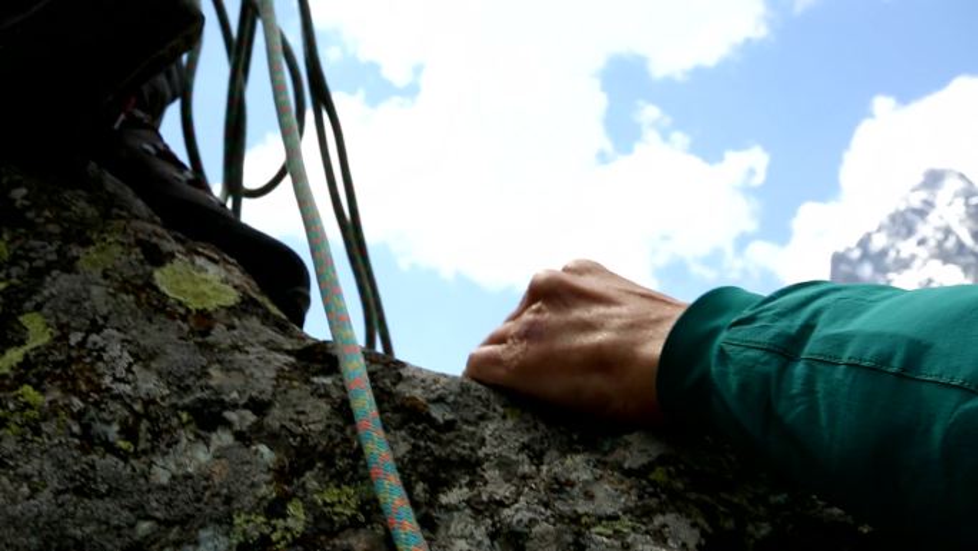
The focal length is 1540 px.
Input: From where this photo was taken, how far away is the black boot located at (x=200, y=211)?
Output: about 1.244 meters
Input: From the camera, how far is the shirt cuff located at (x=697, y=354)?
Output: about 0.960 meters
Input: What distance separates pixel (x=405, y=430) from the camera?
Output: about 1.020 meters
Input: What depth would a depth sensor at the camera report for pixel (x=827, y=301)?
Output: about 0.918 meters
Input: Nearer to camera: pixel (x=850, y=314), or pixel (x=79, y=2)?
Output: pixel (x=850, y=314)
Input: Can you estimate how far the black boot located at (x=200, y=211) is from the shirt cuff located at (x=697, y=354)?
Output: about 0.472 meters
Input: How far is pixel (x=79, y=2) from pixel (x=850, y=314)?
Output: about 0.549 meters
